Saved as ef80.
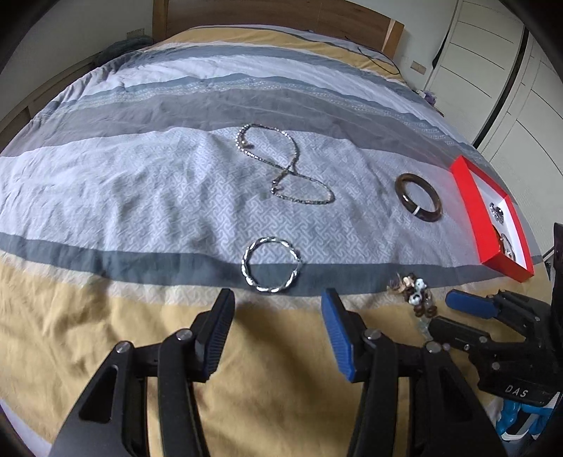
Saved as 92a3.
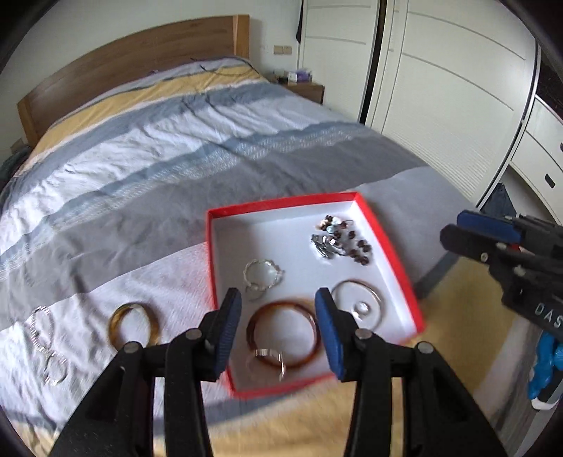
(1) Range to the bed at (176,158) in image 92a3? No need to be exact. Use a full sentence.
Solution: Measured from the camera, the bed at (176,158) in image 92a3 is 40 cm away.
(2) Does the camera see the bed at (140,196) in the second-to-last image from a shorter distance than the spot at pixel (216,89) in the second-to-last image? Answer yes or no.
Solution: Yes
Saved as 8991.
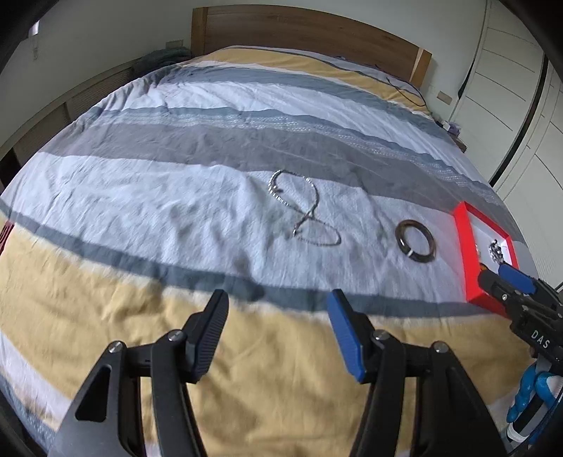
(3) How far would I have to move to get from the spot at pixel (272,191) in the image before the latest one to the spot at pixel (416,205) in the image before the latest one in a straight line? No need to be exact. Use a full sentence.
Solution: The estimated distance from the spot at pixel (416,205) in the image before the latest one to the spot at pixel (272,191) in the image before the latest one is 25 cm.
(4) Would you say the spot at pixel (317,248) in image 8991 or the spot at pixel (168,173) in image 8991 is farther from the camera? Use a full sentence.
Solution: Looking at the spot at pixel (317,248) in image 8991 and the spot at pixel (168,173) in image 8991, the one further back is the spot at pixel (168,173) in image 8991.
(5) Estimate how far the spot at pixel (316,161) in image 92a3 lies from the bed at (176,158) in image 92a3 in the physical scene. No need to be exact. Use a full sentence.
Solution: A string stretched from the bed at (176,158) in image 92a3 to the spot at pixel (316,161) in image 92a3 would measure 29 cm.
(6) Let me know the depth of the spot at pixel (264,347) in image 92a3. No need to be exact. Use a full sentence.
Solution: Measured from the camera, the spot at pixel (264,347) in image 92a3 is 19 cm away.
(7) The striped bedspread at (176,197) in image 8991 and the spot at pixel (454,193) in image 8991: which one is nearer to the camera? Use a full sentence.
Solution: The nearer to the camera, of the striped bedspread at (176,197) in image 8991 and the spot at pixel (454,193) in image 8991, is the striped bedspread at (176,197) in image 8991.
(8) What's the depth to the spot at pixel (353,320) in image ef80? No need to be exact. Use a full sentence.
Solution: The range from the camera to the spot at pixel (353,320) in image ef80 is 9 cm.
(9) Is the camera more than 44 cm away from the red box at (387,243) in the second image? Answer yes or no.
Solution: No
